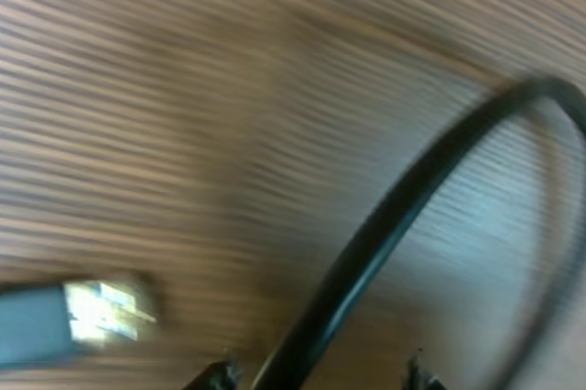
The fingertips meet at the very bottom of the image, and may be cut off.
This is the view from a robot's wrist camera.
- whats the distance to the grey plug @ (x=52, y=321) from the gripper fingers
- Approx. 5.5 centimeters.
